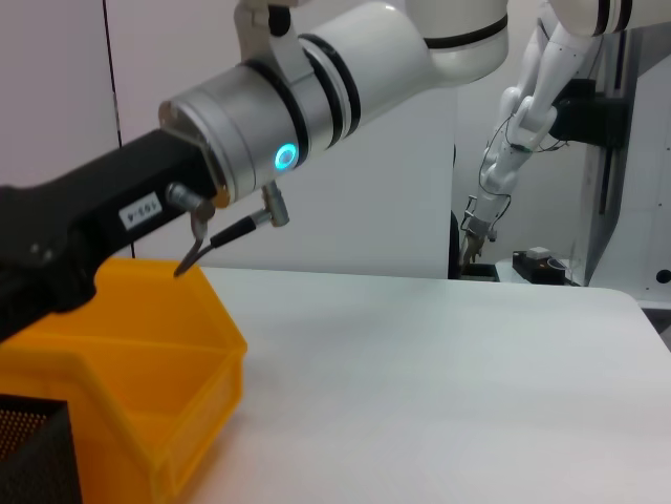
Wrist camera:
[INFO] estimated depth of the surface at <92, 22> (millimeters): 725
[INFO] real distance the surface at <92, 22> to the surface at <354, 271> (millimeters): 415
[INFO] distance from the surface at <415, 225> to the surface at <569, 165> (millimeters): 1743
